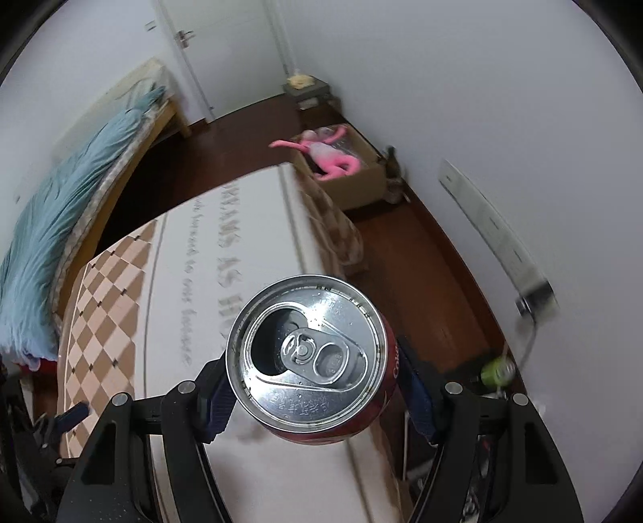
- sensor-to-pink plush toy at 334,161 distance: 0.78 meters
- sensor-to-opened red soda can at 310,358 distance: 0.08 meters
- sensor-to-table at 181,282 distance: 0.29 meters
- sensor-to-green can at 496,370 distance: 0.43 meters
